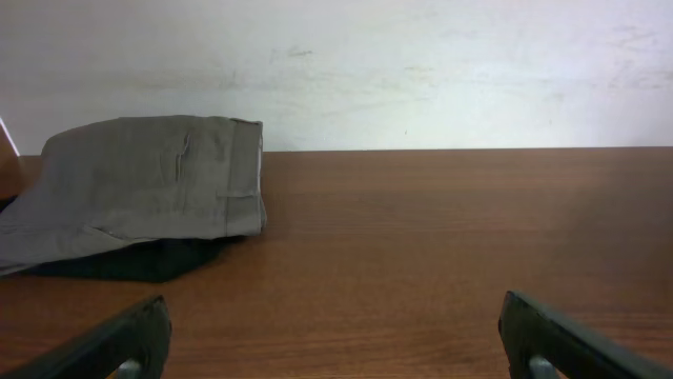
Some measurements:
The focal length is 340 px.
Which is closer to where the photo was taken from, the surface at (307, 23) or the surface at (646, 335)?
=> the surface at (646, 335)
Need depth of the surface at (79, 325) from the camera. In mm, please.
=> 305 millimeters
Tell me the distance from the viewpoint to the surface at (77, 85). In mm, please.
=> 565 millimeters
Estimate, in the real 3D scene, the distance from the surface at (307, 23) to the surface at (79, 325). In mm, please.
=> 479 millimeters
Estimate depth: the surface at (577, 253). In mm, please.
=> 386 millimeters
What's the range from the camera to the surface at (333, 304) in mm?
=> 324 millimeters
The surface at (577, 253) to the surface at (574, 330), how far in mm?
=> 391 millimeters
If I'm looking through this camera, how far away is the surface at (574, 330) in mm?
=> 70 millimeters
